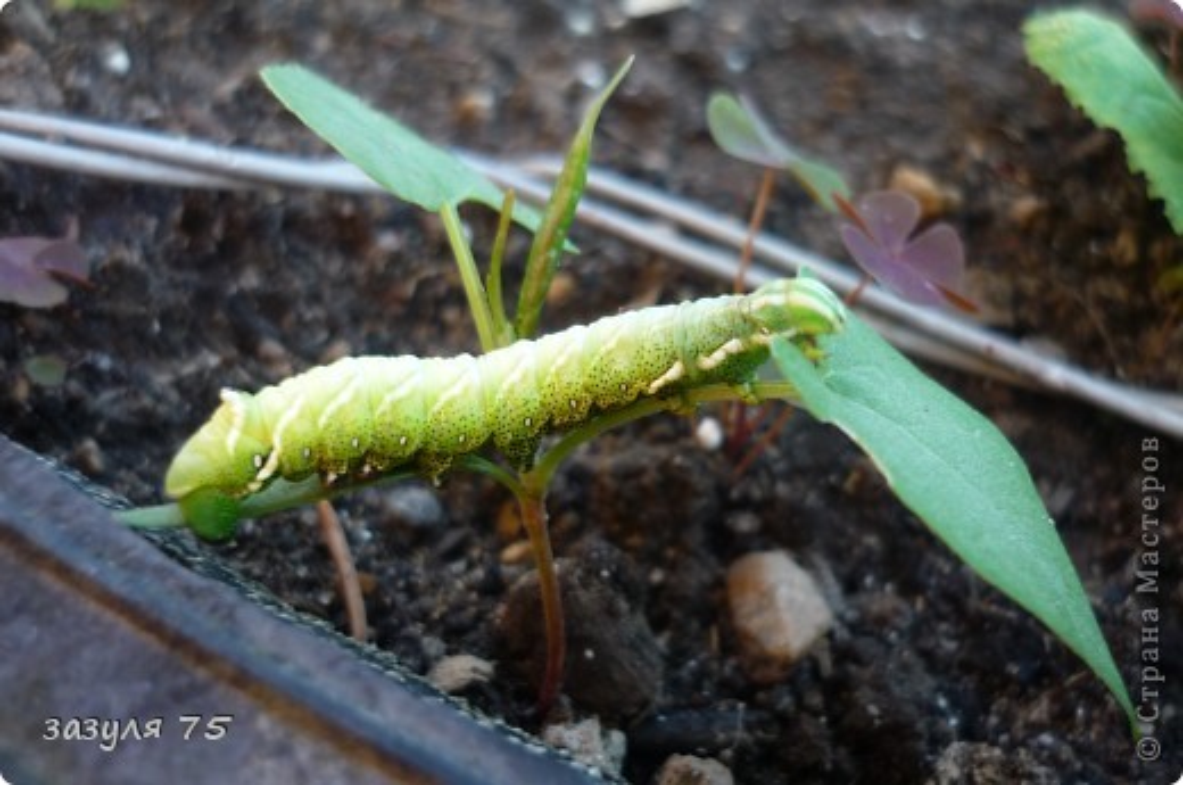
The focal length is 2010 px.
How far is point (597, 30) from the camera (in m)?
0.307
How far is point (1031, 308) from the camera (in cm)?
27.3
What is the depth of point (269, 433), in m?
0.187
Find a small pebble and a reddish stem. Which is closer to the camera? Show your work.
Small pebble: at (774, 613), depth: about 22.7 cm
Reddish stem: at (547, 599), depth: about 20.2 cm
Depths: 20.2 < 22.7
Closer to the camera: reddish stem
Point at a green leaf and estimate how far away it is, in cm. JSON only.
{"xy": [952, 478], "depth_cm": 17.0}
